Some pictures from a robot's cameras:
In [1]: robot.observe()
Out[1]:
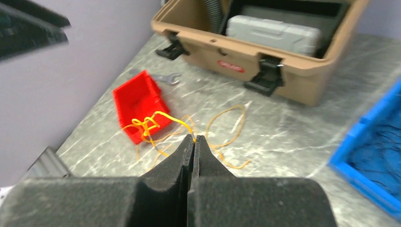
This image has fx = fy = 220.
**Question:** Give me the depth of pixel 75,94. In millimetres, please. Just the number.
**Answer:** 756

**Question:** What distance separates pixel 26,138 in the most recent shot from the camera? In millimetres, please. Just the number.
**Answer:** 694

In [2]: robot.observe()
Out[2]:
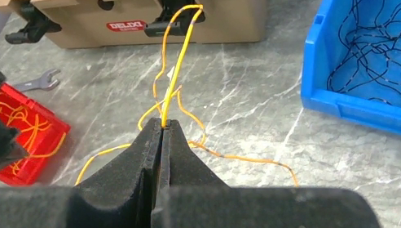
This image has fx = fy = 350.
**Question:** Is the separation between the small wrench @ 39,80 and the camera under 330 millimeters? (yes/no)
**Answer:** No

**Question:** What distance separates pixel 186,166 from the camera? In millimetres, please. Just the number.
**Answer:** 93

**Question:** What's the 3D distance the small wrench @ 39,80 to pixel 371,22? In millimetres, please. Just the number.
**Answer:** 580

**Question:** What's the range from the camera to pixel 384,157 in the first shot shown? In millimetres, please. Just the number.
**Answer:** 382

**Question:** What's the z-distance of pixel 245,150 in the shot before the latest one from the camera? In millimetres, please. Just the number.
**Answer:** 491

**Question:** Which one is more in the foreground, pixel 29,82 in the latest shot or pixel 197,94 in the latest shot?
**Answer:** pixel 197,94 in the latest shot

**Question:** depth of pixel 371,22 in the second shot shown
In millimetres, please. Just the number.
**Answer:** 477

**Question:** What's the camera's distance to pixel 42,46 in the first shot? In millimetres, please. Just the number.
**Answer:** 234

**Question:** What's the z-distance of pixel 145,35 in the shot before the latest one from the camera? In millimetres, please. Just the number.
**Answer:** 880

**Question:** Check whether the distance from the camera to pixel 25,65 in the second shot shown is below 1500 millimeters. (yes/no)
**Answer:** Yes

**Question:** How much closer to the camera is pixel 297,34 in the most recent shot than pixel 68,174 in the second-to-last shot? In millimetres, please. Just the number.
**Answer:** 146

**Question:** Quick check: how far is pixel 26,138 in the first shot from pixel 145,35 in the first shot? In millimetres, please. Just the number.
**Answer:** 545

